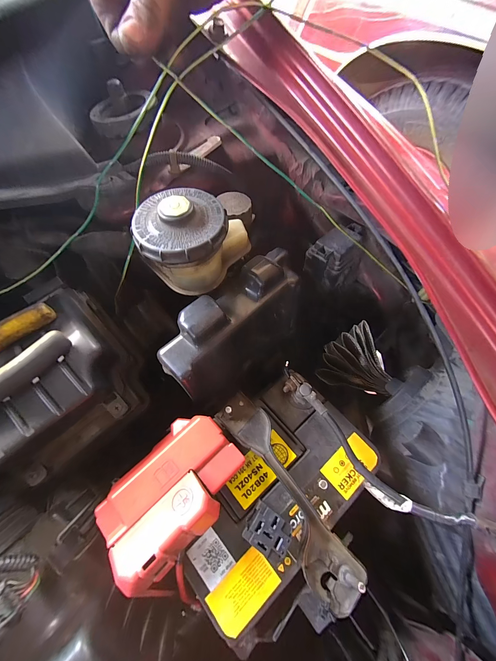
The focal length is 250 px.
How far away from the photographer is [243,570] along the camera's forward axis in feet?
0.61

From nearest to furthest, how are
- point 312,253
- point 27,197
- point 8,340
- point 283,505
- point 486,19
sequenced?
point 8,340, point 283,505, point 27,197, point 312,253, point 486,19

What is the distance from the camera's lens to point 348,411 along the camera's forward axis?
1.084ft

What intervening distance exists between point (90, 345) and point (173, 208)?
0.12 m

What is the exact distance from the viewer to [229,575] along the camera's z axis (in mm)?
185

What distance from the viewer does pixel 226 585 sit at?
0.18 meters

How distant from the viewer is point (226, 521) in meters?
0.20

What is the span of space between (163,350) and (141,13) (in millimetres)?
238

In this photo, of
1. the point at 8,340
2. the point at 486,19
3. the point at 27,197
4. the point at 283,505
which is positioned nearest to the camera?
the point at 8,340

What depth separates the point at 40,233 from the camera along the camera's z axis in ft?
0.91

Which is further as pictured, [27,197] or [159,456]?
[27,197]

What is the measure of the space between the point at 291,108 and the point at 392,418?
309 millimetres

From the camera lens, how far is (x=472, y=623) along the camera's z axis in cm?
20.4

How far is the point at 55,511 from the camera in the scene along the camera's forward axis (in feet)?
0.66

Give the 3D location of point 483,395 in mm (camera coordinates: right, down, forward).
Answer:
(156, 43, 167)

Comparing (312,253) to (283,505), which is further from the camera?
(312,253)

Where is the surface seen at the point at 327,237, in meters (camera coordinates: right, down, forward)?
(0.099, -0.115, 0.315)

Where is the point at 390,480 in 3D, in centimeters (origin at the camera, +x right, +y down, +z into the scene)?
(14.9, 15.7, 25.8)

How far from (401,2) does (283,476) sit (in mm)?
1067

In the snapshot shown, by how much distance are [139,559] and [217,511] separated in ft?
0.19

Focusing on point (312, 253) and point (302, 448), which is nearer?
point (302, 448)

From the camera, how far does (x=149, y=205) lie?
19.5 cm

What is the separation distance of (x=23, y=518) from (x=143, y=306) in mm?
201
